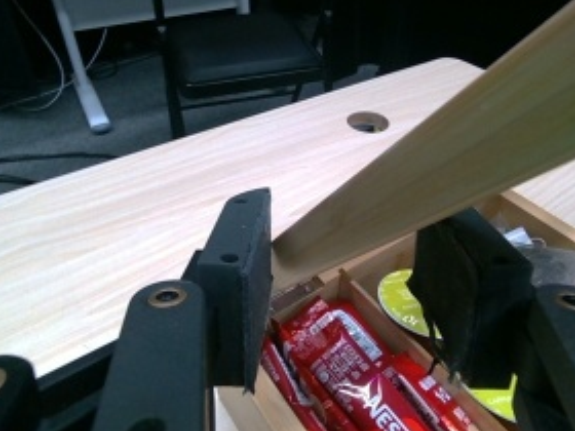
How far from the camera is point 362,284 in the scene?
25.7 centimetres

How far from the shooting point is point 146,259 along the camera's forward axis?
35.9cm

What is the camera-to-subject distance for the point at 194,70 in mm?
1124

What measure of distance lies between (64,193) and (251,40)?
990mm

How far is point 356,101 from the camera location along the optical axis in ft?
1.84

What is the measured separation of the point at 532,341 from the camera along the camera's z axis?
0.07 m

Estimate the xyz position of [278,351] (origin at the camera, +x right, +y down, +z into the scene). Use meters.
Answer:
(-0.004, 0.068, 0.224)

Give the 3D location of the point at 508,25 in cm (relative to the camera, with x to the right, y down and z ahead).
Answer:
(63.0, -54.2, 122.3)

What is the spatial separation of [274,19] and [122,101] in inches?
31.66

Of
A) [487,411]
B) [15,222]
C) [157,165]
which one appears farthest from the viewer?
[157,165]

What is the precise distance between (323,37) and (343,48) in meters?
0.48

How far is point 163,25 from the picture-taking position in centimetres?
107.0

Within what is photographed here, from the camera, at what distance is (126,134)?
1.68 metres

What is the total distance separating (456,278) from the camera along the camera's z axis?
0.272ft

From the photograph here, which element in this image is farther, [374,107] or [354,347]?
[374,107]

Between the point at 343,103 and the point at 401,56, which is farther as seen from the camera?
the point at 401,56

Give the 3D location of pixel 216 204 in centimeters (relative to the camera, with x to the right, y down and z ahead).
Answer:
(-6.4, -1.1, 40.9)

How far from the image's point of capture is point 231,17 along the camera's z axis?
141.3 centimetres

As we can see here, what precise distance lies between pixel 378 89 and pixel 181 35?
88.2cm

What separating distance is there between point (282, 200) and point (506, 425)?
268 mm

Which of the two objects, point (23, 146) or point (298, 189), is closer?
point (298, 189)

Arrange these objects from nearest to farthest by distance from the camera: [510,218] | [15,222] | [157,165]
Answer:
[510,218] → [15,222] → [157,165]

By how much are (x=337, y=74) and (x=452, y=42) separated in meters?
0.47
